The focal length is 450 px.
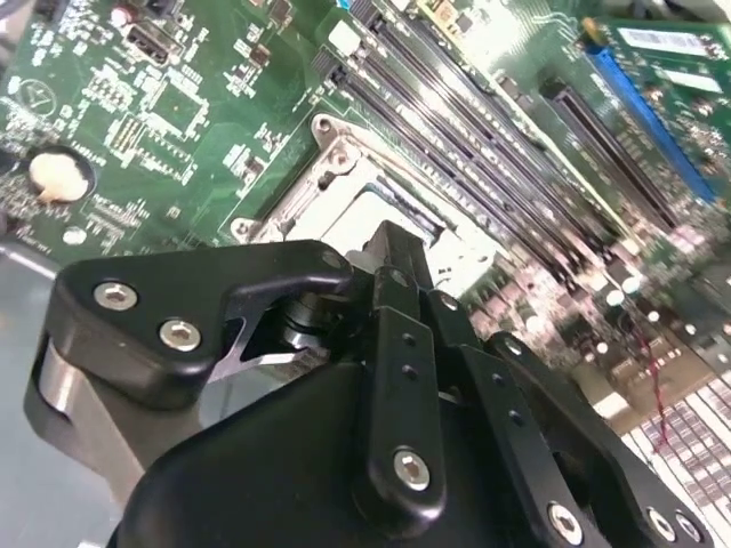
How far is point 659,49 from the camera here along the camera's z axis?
130mm

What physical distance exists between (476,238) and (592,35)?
8.8 cm

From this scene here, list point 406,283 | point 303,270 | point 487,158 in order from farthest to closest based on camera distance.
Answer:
point 487,158
point 406,283
point 303,270

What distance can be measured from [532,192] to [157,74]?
15.6 centimetres

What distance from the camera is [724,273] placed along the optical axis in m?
0.220

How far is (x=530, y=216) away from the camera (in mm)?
202

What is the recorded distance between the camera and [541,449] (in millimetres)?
78

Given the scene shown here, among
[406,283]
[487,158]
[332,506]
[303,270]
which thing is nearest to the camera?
[332,506]

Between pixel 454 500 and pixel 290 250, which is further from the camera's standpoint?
pixel 290 250

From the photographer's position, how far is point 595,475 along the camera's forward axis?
8.9 centimetres

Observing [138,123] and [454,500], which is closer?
[454,500]

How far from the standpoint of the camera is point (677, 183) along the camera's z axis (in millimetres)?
202

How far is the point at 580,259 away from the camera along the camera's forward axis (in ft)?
0.685

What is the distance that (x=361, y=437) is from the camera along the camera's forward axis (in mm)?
68

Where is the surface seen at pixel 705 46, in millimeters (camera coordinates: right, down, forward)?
(85, -56, 111)

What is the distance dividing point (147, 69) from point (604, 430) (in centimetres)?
18.0

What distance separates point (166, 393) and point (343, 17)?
0.451ft

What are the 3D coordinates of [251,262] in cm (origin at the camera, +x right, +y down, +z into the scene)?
(-2.4, -0.2, 9.7)

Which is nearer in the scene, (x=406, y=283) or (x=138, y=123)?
(x=406, y=283)

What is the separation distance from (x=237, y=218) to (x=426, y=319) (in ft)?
0.360

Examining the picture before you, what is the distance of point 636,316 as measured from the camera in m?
0.231

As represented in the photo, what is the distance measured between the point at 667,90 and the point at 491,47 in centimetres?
6.1

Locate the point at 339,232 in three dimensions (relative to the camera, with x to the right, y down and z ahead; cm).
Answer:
(-1.0, -1.7, 19.2)
